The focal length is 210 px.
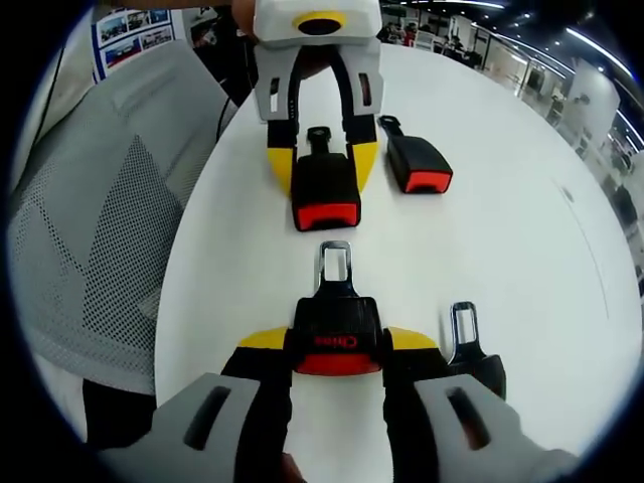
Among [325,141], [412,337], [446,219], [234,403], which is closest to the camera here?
[234,403]

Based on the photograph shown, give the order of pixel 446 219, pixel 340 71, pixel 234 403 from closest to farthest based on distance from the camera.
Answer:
pixel 234 403
pixel 340 71
pixel 446 219

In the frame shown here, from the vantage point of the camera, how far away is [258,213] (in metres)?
0.183

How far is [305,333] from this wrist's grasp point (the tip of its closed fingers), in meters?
0.027

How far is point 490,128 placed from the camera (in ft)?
1.037

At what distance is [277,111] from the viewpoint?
133mm

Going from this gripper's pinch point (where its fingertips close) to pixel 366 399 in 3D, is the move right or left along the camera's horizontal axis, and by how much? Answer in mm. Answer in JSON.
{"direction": "right", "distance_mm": 19}

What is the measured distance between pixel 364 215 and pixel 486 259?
12.1cm

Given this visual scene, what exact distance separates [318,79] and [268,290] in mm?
494

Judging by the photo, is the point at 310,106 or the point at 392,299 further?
the point at 310,106

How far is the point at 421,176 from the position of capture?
0.170 metres

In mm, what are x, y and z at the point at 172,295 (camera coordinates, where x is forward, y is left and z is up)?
(139, 131, -47)

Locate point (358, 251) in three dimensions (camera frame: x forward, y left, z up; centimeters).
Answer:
(16.2, -2.3, -0.9)

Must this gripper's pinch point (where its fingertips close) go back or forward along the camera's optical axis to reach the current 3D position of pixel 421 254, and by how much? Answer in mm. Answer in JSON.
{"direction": "forward", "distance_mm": 34}

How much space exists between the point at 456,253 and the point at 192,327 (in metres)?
0.220

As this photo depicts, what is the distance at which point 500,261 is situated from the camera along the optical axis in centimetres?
15.3

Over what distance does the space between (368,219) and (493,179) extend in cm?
20.4

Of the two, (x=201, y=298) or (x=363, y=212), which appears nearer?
(x=201, y=298)

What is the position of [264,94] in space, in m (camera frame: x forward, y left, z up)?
(0.124, 0.047, 0.106)

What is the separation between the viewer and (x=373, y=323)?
112mm

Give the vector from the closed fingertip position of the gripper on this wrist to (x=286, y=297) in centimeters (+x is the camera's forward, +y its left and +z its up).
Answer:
(1.7, 3.3, 2.2)

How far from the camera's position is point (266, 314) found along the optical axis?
135mm

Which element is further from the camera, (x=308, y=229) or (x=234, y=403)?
(x=308, y=229)

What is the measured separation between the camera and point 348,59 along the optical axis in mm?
115

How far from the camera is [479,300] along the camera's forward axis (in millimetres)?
135

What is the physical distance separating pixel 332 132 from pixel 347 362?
0.851 ft

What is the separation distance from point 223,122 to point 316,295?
0.338 m
